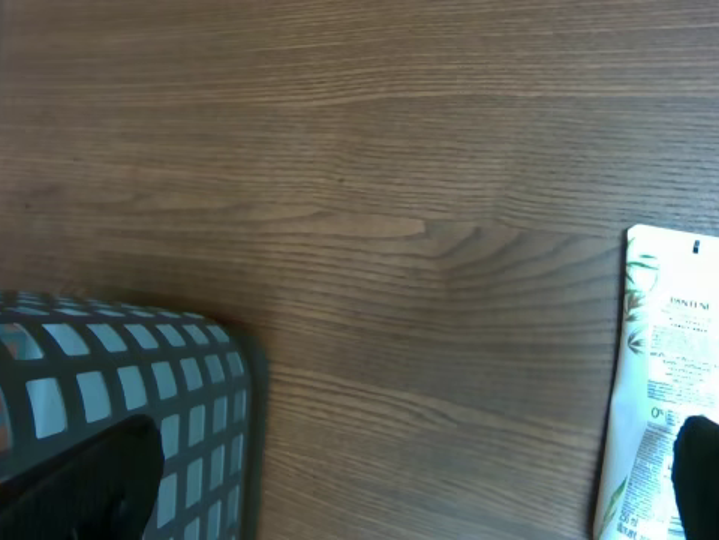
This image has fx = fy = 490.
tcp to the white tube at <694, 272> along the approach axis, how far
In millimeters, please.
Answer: Approx. 181 mm
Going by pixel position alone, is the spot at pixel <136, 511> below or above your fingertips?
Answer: Below
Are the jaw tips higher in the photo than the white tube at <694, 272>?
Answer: No
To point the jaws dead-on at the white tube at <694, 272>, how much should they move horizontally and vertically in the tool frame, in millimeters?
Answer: Right: 164 mm; down: 51 mm
